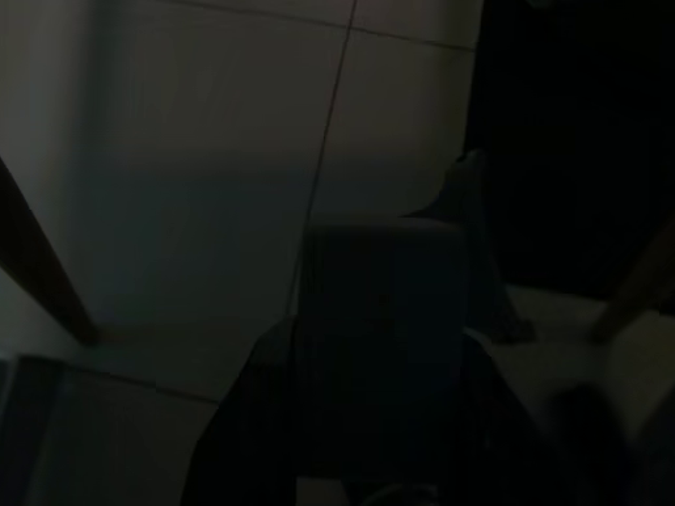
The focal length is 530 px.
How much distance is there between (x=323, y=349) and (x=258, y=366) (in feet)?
0.04

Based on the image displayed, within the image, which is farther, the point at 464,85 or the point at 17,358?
the point at 464,85

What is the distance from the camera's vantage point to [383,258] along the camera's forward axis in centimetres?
8.4

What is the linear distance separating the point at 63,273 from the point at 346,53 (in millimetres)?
519

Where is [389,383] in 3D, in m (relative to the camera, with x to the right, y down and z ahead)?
(0.008, 0.020, 0.082)

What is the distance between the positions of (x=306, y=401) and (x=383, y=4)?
85.5 centimetres

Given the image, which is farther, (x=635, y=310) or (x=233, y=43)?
(x=233, y=43)

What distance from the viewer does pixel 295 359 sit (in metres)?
0.09

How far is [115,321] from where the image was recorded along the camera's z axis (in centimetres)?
69.2

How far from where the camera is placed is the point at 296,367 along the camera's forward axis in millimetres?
84

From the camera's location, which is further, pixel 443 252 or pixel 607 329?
pixel 607 329

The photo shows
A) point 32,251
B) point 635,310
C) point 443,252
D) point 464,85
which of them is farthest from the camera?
point 464,85

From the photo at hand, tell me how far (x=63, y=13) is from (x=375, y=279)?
95.0 cm

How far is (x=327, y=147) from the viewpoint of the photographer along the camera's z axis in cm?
77.0

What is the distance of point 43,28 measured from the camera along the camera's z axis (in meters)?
0.83

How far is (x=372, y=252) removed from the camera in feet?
0.28

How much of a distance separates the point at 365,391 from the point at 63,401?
704 mm

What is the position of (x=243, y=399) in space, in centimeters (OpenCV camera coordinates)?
(-1.4, 2.2, 7.8)

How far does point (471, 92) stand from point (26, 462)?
30.62 inches

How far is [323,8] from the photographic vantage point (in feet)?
2.72

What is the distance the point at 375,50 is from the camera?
809mm

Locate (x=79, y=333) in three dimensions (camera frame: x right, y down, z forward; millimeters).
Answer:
(-322, 101, 645)

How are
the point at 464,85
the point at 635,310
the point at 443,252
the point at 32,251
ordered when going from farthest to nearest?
the point at 464,85 → the point at 635,310 → the point at 32,251 → the point at 443,252
